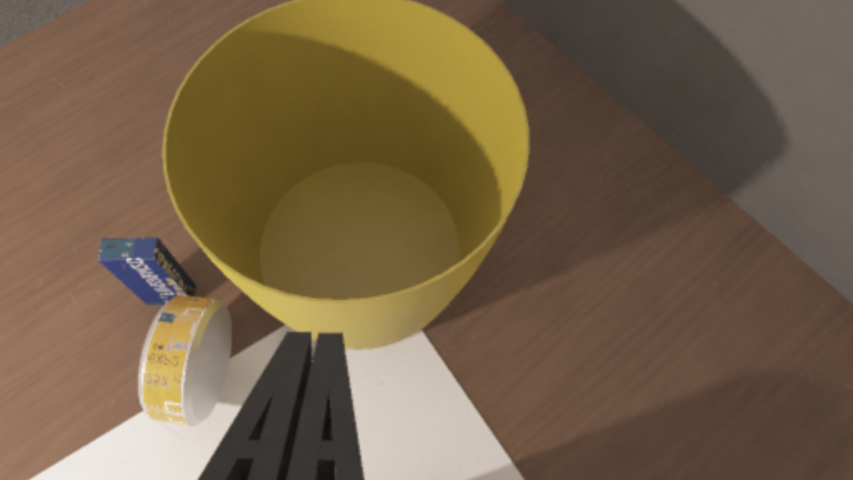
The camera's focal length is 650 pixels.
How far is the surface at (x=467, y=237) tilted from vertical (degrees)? 10
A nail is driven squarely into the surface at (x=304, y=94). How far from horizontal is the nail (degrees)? 7
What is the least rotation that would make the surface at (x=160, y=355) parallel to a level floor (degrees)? 11
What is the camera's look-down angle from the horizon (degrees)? 66
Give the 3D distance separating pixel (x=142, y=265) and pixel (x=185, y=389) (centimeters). 9
